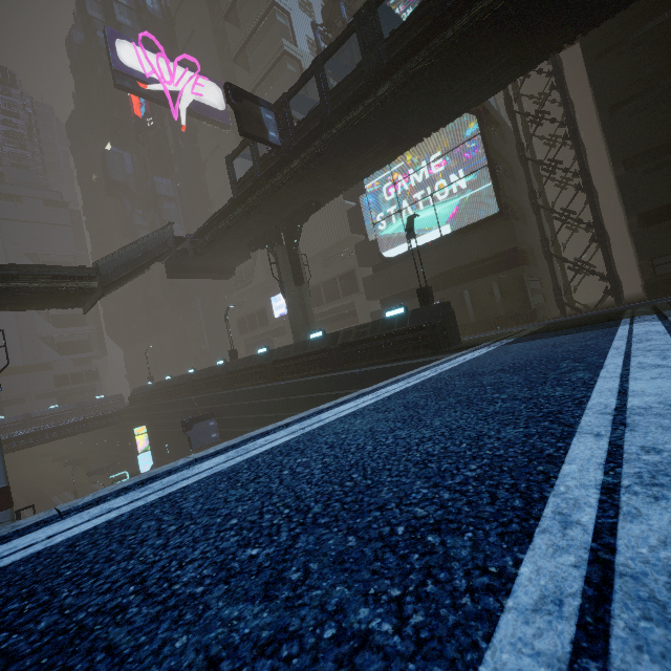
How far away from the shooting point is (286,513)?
6.58ft

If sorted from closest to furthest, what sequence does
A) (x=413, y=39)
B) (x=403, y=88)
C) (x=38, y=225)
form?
(x=413, y=39) < (x=403, y=88) < (x=38, y=225)

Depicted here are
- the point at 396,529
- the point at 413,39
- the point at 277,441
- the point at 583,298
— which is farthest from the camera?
the point at 583,298

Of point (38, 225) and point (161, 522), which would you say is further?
point (38, 225)

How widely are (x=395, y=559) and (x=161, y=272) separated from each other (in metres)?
65.6

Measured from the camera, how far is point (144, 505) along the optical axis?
2.72m

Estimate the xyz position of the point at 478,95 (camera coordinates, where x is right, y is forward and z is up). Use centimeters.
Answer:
(667, 1562, 1116)

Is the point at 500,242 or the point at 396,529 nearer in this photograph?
the point at 396,529

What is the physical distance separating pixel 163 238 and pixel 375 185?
1692 centimetres

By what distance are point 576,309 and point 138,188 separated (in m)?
75.1

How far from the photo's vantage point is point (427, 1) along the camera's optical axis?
41.8ft

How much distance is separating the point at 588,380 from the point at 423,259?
22338 mm

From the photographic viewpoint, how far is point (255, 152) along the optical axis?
2036 centimetres

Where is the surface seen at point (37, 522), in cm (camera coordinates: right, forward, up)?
(-257, 289, -161)

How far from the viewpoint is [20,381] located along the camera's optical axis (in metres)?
65.9

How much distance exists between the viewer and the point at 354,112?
15.6m

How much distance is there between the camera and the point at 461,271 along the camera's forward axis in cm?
2420

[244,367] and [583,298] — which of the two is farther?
[583,298]

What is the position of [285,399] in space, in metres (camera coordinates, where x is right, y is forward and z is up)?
(-3.00, 20.20, -3.88)

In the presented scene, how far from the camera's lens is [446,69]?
13.6 m

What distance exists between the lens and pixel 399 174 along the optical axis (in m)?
24.9

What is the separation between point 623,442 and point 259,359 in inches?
868

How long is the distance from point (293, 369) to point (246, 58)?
1761 inches
